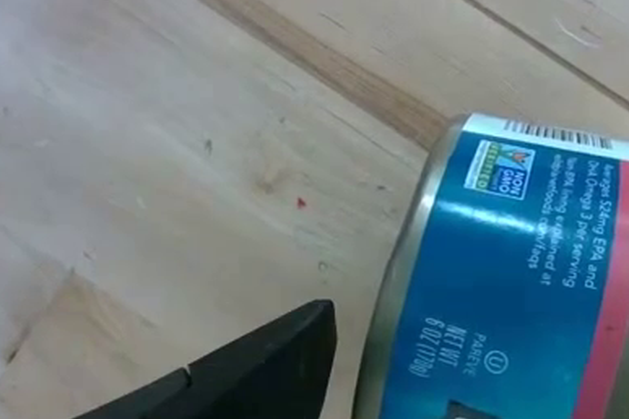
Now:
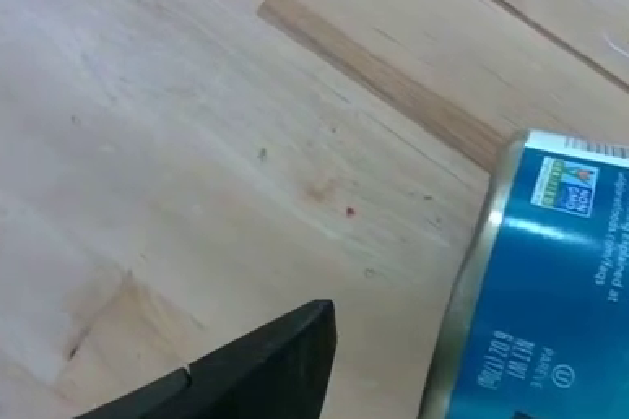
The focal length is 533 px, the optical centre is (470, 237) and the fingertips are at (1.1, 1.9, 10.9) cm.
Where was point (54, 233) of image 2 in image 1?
out of view
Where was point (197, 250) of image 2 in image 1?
[143, 247]
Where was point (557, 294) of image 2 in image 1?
[489, 279]
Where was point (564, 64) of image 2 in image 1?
[517, 50]
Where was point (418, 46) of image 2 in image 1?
[369, 34]
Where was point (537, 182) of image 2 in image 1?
[471, 165]
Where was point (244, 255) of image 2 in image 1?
[192, 251]
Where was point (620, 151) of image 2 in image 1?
[560, 134]
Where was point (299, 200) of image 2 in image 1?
[248, 192]
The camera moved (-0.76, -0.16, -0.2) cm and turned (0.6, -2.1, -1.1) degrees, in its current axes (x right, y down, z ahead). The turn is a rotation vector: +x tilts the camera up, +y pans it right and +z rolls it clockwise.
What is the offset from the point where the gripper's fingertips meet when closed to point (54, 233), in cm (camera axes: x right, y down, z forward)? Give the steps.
Match in image 1: out of view, so can't triangulate
Estimated depth ~ 16.4 cm
Right of the camera ~ -13.0 cm
Down from the camera ~ -0.1 cm
Offset = (right, down, depth) - fingertips = (-13.0, -0.1, 16.4) - (1.1, 1.9, 10.9) = (-14.1, -2.0, 5.5) cm
Would closing now pinch that exact spot? no
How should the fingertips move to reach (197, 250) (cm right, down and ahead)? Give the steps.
Match in image 1: (143, 247)
Lens distortion: small
With the camera's turn undone = (143, 247) rotated by (-0.6, 2.1, 1.1) degrees = (169, 246)
Shift in x = 169 - 197 = -28 px
Pixels from centre = 169 - 470 = -301 px
Depth = (focal length * move right - pixels from centre * move ahead) / shift = (533 * (-0.76) - (-301) * (-0.2)) / (-28) = (-405.08 - 60.2) / (-28) = -465.28 / (-28) = 16.6 cm
Right of the camera = (x - centre x) * depth / focal length = (197 - 470) * 16.6 / 533 = -8.5 cm
Down from the camera = (y - centre y) * depth / focal length = (250 - 237) * 16.6 / 533 = 0.4 cm
Offset = (right, down, depth) - fingertips = (-8.5, 0.4, 16.6) - (1.1, 1.9, 10.9) = (-9.6, -1.5, 5.7) cm
Would closing now pinch that exact spot? no
